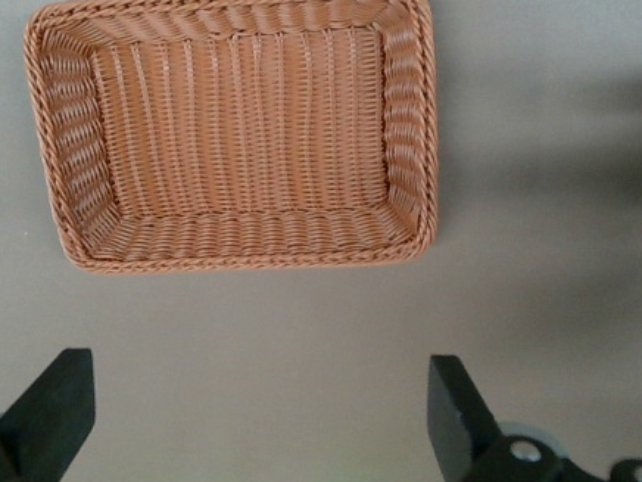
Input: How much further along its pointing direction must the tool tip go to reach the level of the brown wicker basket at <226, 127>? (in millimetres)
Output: 397 millimetres.
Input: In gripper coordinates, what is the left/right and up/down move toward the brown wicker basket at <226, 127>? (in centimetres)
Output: Left: 6.0 centimetres, then up: 6.9 centimetres.
